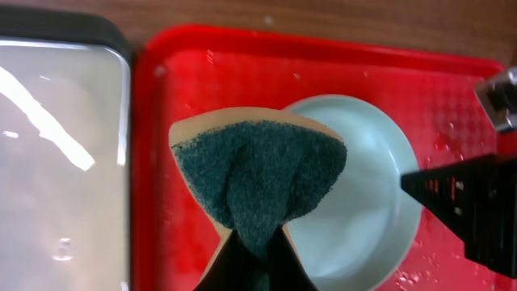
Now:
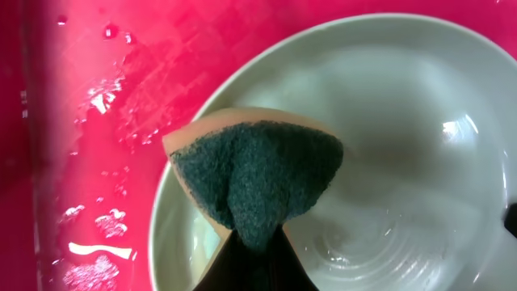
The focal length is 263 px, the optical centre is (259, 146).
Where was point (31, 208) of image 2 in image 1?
[153, 192]
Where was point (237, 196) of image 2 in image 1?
moved
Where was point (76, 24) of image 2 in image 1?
[177, 102]
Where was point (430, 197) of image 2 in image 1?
[353, 171]
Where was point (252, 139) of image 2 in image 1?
moved
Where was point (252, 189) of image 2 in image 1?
moved
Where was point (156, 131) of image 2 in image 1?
hidden
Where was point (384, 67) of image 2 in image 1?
[317, 109]
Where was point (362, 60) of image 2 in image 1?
[306, 106]
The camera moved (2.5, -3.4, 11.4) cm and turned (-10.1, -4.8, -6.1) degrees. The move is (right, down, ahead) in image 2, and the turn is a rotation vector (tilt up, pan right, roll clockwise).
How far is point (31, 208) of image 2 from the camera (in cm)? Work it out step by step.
In image 1: (153, 192)
Lens distortion: small
Corrected for the turn = (153, 192) rotated by (10.1, 4.8, 6.1) degrees = (177, 135)
Shift in x = 177 - 31 = 146 px
Pixels from centre = 177 - 259 = -82 px
Depth = (focal length * move right - pixels from centre * move ahead) / shift = (263 * 2.5 - (-82) * 11.4) / 146 = (657.5 - (-934.8)) / 146 = 1592.3 / 146 = 10.9 cm
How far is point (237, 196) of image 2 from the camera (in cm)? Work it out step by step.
In image 1: it moved, so can't triangulate
Depth by eye: about 8.1 cm
